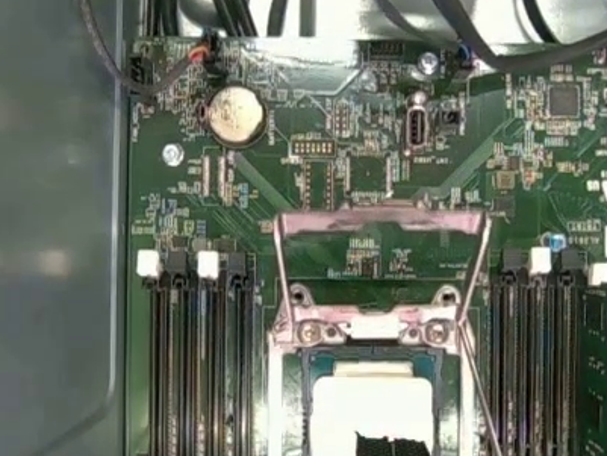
### Depth reading at the metal-framed socket located at x=373, y=318 in mm? Roughly is fine. Reply in plain English.
About 217 millimeters from the camera.

### The metal-framed socket located at x=373, y=318 is how far from the cpu located at x=361, y=411 in mm? Roughly is fine. Reply in plain English.
That's roughly 33 millimeters.

### Please tell me the depth of the spot at x=357, y=49 as seen from the camera. (in mm) Roughly is fine. Reply in plain English.
I'd estimate 226 millimeters.

### The spot at x=465, y=435 — depth in mm? Roughly is fine. Reply in plain English.
Estimated at 218 millimeters.

### Range to the cpu located at x=361, y=411 in mm? Roughly is fine. Reply in plain English.
Depth: 212 millimeters.

### So which is further, the spot at x=424, y=432 or the spot at x=6, y=5? Reply in plain English.
The spot at x=424, y=432 lies farther out.

### What distance is the green circuit board located at x=329, y=168 from the camera at in mm? Roughly is fine. Reply in plain English.
I'd estimate 225 millimeters.

